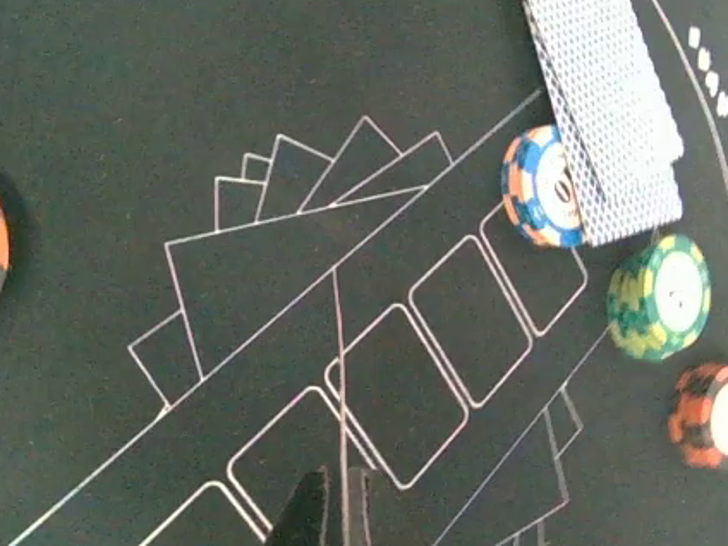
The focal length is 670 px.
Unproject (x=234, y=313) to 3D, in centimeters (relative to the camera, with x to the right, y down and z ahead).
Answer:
(-3.2, 1.0, 16.7)

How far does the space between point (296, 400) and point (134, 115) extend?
0.268 ft

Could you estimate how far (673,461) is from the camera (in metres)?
0.270

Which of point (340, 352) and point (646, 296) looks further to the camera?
point (646, 296)

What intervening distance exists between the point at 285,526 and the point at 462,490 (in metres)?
0.145

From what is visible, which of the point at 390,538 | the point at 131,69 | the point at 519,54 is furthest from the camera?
the point at 519,54

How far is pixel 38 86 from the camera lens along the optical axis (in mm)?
142

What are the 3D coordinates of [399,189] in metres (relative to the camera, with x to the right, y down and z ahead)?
(0.010, -0.024, 0.197)

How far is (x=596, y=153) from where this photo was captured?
22.9cm

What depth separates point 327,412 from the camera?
0.181 metres

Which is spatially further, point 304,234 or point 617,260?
point 617,260

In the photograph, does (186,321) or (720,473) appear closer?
(186,321)

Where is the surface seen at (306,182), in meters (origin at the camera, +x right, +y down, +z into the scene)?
(-0.016, -0.024, 0.180)

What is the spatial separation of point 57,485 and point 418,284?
0.109 meters

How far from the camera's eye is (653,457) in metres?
0.262

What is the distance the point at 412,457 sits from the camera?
0.197 metres

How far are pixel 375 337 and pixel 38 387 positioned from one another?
89 millimetres

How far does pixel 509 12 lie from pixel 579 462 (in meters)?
0.155

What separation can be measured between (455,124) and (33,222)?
0.127 metres

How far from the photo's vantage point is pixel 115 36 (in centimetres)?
15.2

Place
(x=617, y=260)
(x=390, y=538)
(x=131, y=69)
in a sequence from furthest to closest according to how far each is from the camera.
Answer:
(x=617, y=260), (x=131, y=69), (x=390, y=538)

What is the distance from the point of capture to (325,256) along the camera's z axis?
182 millimetres

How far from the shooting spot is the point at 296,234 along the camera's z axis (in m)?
0.177
